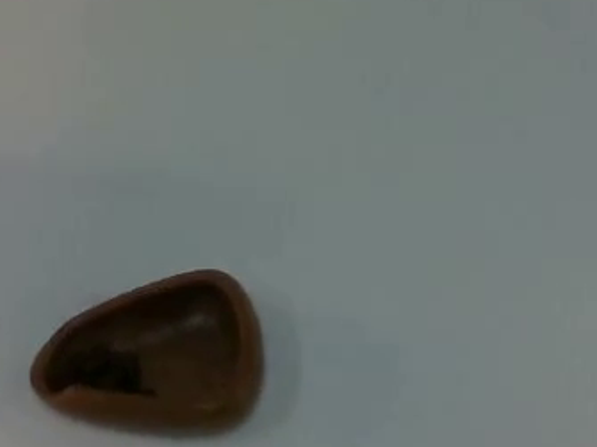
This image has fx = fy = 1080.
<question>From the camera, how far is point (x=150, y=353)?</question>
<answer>0.468 meters</answer>
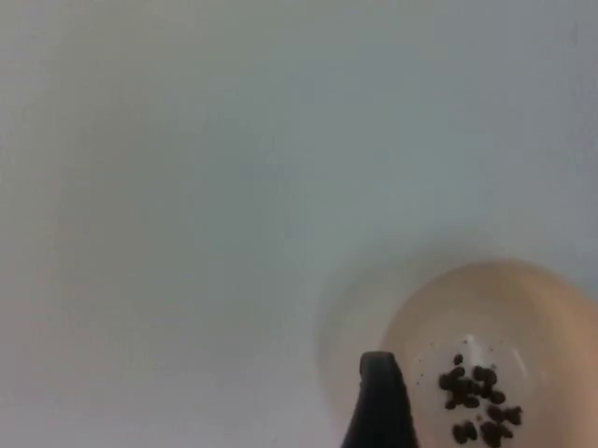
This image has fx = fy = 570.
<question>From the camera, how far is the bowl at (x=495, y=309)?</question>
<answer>0.362 meters</answer>
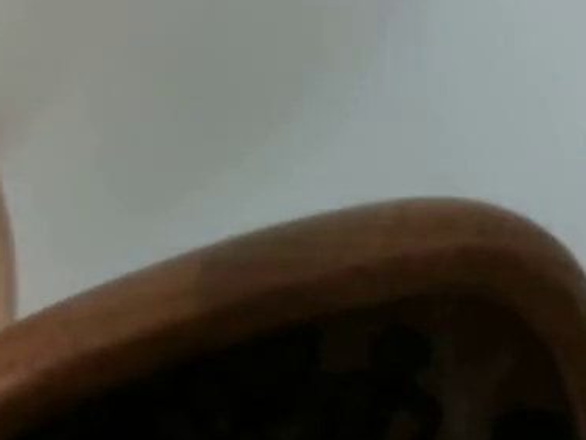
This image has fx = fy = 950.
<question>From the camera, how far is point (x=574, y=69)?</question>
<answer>0.378 meters</answer>
